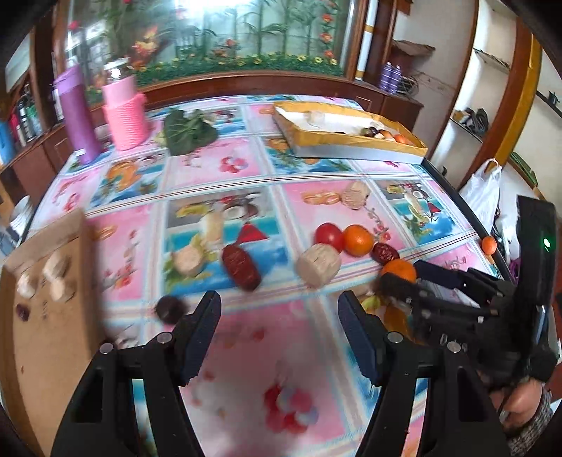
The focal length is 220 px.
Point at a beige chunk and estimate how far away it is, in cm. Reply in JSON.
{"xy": [319, 264], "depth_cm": 17.3}
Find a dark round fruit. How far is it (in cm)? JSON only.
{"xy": [170, 308], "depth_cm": 14.8}
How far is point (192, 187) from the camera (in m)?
0.260
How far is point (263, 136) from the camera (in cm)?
36.4
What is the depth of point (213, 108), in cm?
42.4
